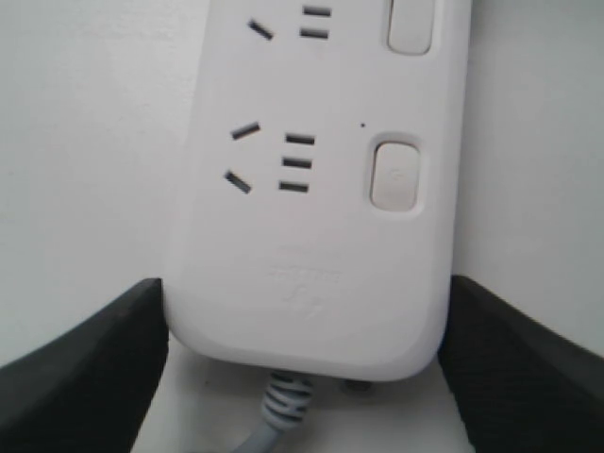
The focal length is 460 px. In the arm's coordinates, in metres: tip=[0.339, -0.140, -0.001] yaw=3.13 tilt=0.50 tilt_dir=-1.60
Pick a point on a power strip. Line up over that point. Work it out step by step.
Power strip: pixel (312, 245)
Where the gripper would land: (306, 329)
Error right in the image ≈ 0.001 m
Error up in the image ≈ 0.021 m
Image right, in the arm's axes = (cos(yaw), sin(yaw)) = (cos(3.13), sin(3.13)) = (-1.000, 0.012)
Image up, in the arm's axes = (-sin(yaw), cos(yaw)) = (-0.012, -1.000)
Move = error right * image right + error up * image up = 0.001 * (-1.000, 0.012) + 0.021 * (-0.012, -1.000) = (-0.001, -0.021) m
Goal = tip + move = (0.339, -0.140) + (-0.001, -0.021) = (0.338, -0.161) m
Length of the move = sqrt((-0.001)^2 + (-0.021)^2) = 0.021 m
Lined up before moving (within 0.02 m)? 0.021 >= 0.02, so no
